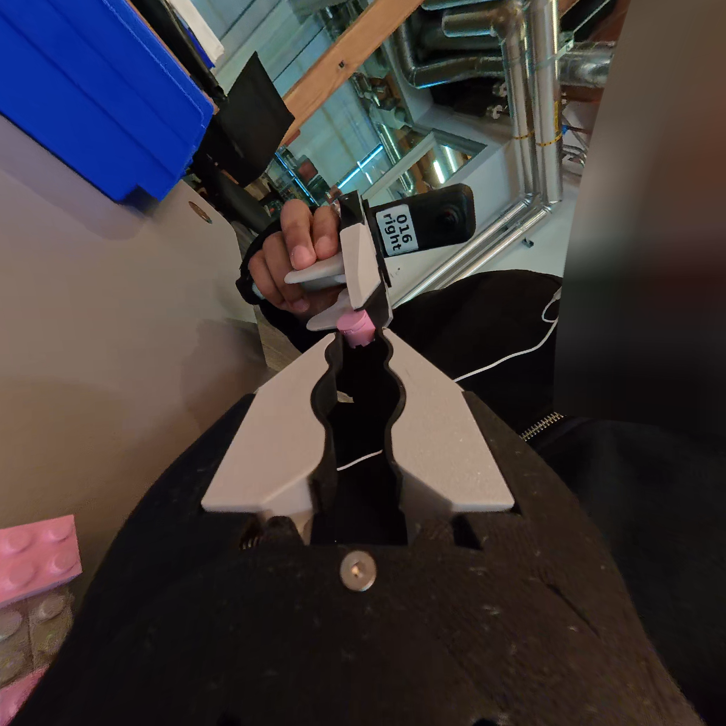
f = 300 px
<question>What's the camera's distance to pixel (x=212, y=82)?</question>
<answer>About 45.4 inches.</answer>
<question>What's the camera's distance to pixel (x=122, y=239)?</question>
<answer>About 9.0 inches.</answer>
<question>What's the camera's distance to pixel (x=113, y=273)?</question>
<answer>About 7.7 inches.</answer>
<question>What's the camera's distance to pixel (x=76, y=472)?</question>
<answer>About 4.4 inches.</answer>
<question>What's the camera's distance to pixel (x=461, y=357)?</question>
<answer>About 11.0 inches.</answer>
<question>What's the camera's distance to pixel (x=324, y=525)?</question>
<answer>About 7.9 inches.</answer>
